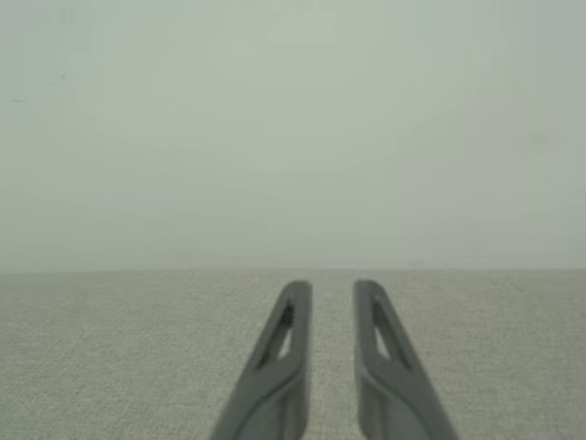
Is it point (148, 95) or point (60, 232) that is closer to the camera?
point (148, 95)

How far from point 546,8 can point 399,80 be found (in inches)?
6.44

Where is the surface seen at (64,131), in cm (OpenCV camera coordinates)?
(-30.3, -11.7, 70.4)

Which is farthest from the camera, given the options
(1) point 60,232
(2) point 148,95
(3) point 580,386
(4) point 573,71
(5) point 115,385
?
(1) point 60,232

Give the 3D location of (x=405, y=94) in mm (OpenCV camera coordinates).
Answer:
(129, -142, 581)

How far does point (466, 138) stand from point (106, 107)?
0.451 metres

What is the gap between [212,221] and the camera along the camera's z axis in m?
0.700

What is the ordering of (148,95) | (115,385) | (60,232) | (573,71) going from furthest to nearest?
(60,232)
(148,95)
(573,71)
(115,385)

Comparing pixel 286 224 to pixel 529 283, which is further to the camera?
pixel 286 224

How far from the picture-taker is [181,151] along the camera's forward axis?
67.4 centimetres

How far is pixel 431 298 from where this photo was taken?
0.395 metres

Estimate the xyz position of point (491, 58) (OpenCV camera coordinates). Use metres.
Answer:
(0.214, -0.174, 0.546)

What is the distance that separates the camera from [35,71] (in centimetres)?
68.1

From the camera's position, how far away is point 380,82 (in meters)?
0.584

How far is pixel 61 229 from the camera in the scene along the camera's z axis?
2.515 feet

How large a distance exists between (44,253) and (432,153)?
0.592m

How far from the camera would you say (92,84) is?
669mm

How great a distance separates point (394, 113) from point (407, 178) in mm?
79

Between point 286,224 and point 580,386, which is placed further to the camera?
point 286,224

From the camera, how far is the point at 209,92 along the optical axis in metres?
0.635

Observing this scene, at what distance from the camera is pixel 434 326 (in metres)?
0.351

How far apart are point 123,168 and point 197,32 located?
8.18 inches

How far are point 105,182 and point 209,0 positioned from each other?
282 mm
